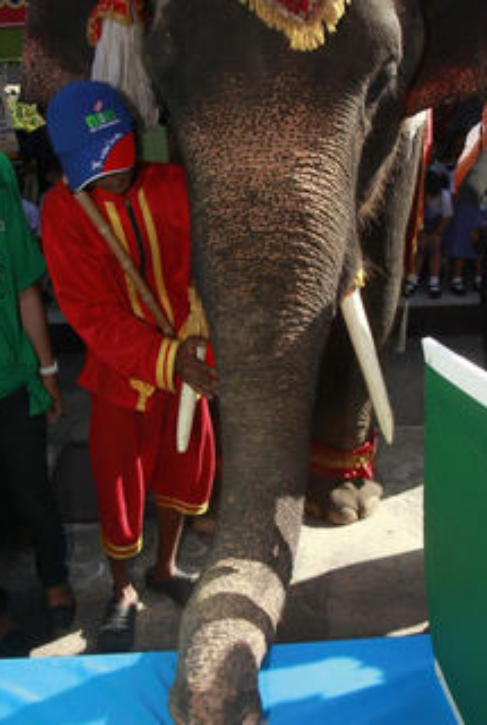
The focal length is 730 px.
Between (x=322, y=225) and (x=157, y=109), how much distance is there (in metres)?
0.70

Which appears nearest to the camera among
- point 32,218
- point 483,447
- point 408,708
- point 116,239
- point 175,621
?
point 483,447

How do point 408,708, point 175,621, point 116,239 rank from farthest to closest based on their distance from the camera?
point 175,621
point 116,239
point 408,708

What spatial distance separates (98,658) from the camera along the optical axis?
1.56m

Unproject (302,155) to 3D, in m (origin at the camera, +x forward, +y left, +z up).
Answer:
(1.56, -0.13, 0.44)

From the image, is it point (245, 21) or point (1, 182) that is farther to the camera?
point (1, 182)

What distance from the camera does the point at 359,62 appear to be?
5.48 feet

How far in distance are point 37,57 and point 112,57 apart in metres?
0.68

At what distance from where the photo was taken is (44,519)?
2338 millimetres

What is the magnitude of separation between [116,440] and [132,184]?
75cm

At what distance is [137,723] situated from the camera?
1386mm

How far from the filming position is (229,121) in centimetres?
159

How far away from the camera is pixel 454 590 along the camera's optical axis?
1.34 m

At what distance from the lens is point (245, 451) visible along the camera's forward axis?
144 cm

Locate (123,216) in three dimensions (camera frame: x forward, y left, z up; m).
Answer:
(1.94, 0.32, 0.39)

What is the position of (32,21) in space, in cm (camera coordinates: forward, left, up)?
(241, 70, 113)

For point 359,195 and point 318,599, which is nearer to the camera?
point 359,195

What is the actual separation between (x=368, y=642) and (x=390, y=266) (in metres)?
1.37

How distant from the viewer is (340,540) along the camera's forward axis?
269 cm

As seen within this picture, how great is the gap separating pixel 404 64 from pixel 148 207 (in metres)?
0.86

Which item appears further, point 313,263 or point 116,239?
point 116,239

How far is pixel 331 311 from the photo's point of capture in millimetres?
1582

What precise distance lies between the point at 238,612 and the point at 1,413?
49.1 inches
